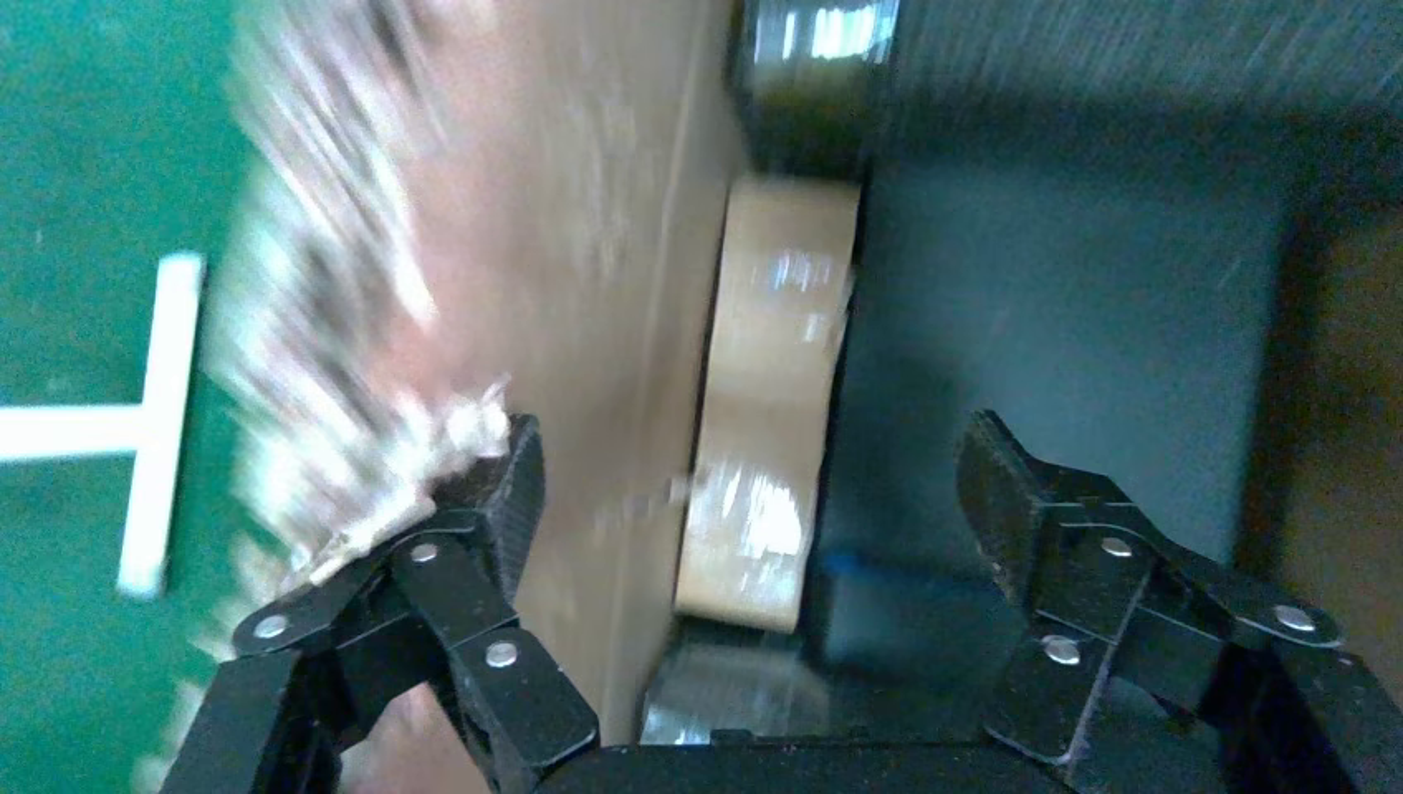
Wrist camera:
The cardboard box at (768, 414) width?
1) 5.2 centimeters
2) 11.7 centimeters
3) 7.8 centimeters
1)
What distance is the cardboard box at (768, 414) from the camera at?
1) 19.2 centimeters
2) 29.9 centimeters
2)
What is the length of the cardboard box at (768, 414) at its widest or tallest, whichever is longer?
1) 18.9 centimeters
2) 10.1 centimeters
1)
